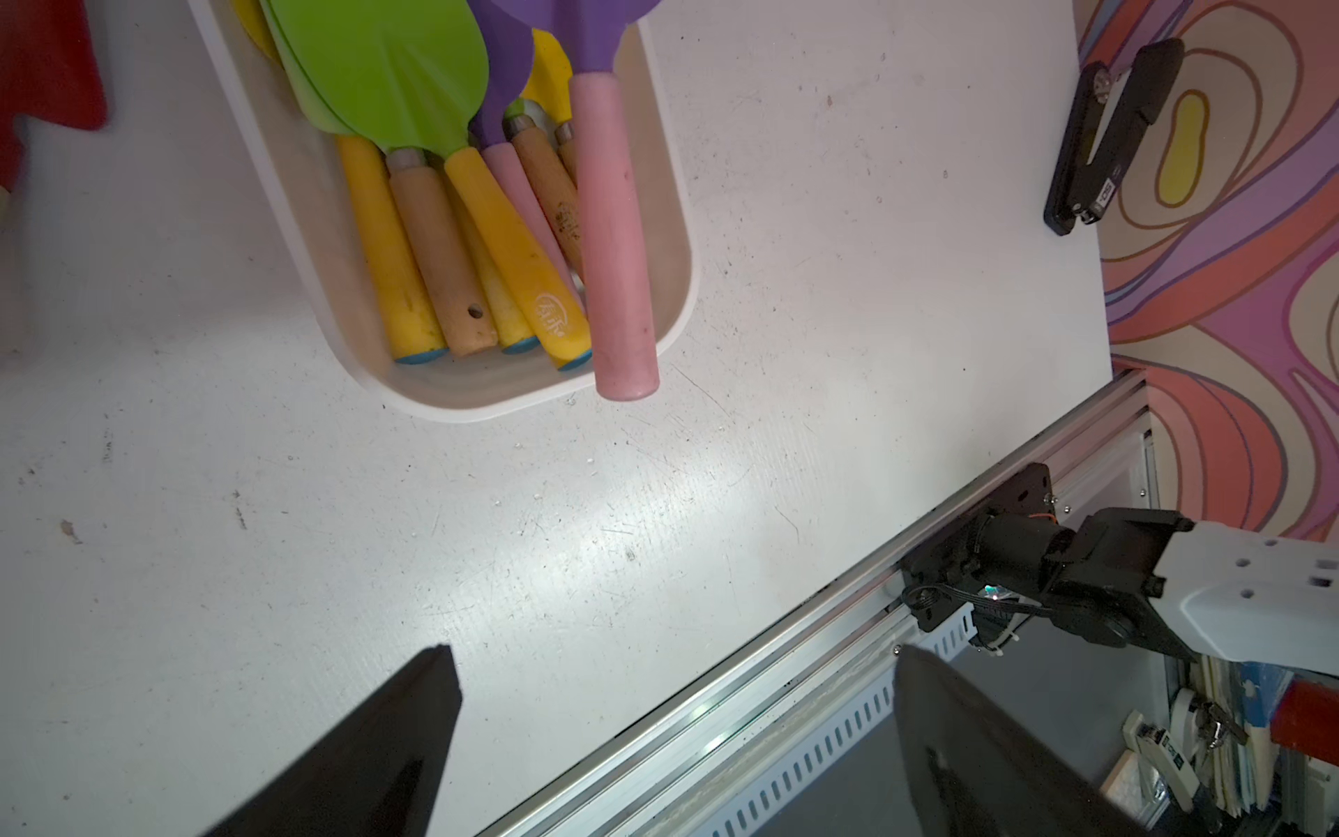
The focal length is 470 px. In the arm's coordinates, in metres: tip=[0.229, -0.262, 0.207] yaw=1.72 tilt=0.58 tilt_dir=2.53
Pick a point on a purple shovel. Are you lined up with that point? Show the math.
Purple shovel: pixel (509, 39)
Spot straight below the gripper: (535, 485)
Offset right in the image ≈ -0.013 m
Offset up in the image ≈ 0.201 m
Image right, in the arm's axes = (cos(yaw), sin(yaw)) = (cos(1.72), sin(1.72)) = (-0.149, 0.989)
Image up, in the arm's axes = (-sin(yaw), cos(yaw)) = (-0.989, -0.149)
Move = offset right · image right + offset up · image up = -0.013 · (-0.149, 0.989) + 0.201 · (-0.989, -0.149) = (-0.197, -0.043) m
Goal = tip + move = (0.229, -0.262) + (-0.197, -0.043) = (0.032, -0.305) m
Length of the move = √((-0.197)² + (-0.043)²) = 0.202 m
Lined up (within 0.02 m)? 0.202 ≥ 0.02, so no
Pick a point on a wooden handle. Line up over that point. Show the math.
Wooden handle: pixel (415, 184)
Spot straight below the gripper: (535, 485)
Offset right in the image ≈ -0.054 m
Offset up in the image ≈ 0.140 m
Image right, in the arm's axes = (cos(yaw), sin(yaw)) = (cos(1.72), sin(1.72)) = (-0.149, 0.989)
Image up, in the arm's axes = (-sin(yaw), cos(yaw)) = (-0.989, -0.149)
Move = offset right · image right + offset up · image up = -0.054 · (-0.149, 0.989) + 0.140 · (-0.989, -0.149) = (-0.130, -0.074) m
Goal = tip + move = (0.229, -0.262) + (-0.130, -0.074) = (0.099, -0.336) m
Length of the move = √((-0.130)² + (-0.074)²) = 0.150 m
Lined up before the move (within 0.02 m)? 0.150 ≥ 0.02, so no
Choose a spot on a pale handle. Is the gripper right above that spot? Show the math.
Pale handle: pixel (499, 155)
Spot straight below the gripper: (535, 485)
Offset right in the image ≈ -0.018 m
Offset up in the image ≈ 0.157 m
Image right, in the arm's axes = (cos(yaw), sin(yaw)) = (cos(1.72), sin(1.72)) = (-0.149, 0.989)
Image up, in the arm's axes = (-sin(yaw), cos(yaw)) = (-0.989, -0.149)
Move = offset right · image right + offset up · image up = -0.018 · (-0.149, 0.989) + 0.157 · (-0.989, -0.149) = (-0.153, -0.041) m
Goal = tip + move = (0.229, -0.262) + (-0.153, -0.041) = (0.076, -0.303) m
Length of the move = √((-0.153)² + (-0.041)²) = 0.158 m
Lined up (within 0.02 m)? 0.158 ≥ 0.02, so no
